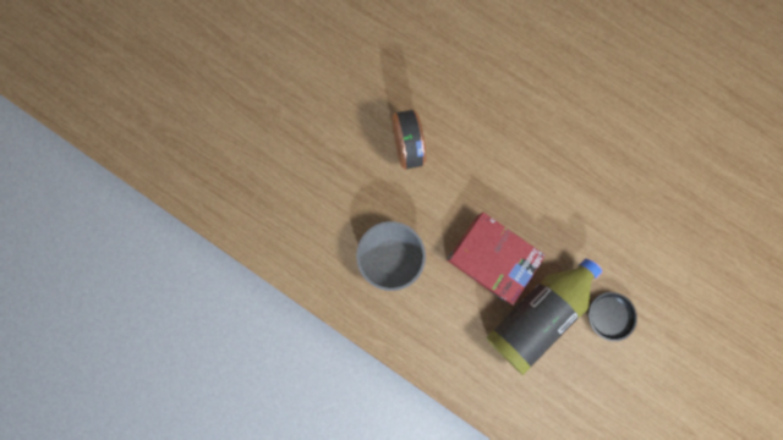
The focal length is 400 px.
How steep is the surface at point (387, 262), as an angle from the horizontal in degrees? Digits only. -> 0
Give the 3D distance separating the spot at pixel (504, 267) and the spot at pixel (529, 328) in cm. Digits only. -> 9.0
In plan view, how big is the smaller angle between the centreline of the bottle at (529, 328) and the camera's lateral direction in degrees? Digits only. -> 44
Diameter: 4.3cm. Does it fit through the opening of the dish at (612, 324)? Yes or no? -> Yes
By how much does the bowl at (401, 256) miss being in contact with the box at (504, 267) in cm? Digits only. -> 3.6
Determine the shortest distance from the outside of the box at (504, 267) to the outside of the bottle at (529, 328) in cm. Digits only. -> 0.8
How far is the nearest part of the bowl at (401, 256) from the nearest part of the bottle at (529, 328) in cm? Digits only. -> 13.1
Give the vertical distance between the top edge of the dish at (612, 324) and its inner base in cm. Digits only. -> 1.0
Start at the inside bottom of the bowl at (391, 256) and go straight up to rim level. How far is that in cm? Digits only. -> 3.9
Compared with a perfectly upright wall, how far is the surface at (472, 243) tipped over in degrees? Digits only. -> 89
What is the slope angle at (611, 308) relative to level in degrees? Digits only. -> 0
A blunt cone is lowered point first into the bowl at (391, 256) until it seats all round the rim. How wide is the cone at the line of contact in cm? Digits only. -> 9.2
